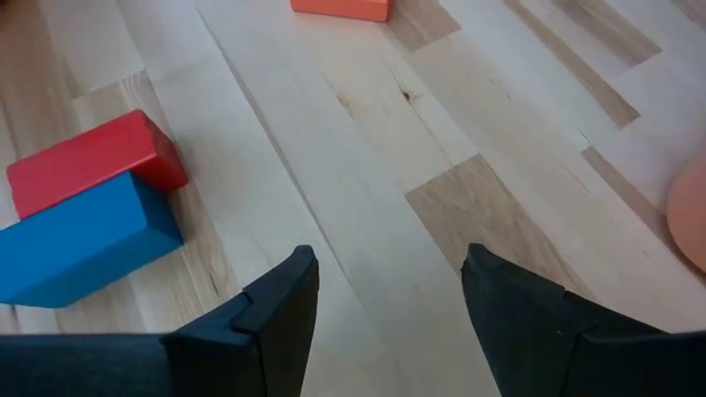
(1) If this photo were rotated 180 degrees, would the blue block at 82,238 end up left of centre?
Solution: No.
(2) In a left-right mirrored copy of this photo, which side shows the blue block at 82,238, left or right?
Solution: Right.
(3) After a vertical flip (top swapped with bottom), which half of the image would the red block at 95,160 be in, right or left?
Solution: Left.
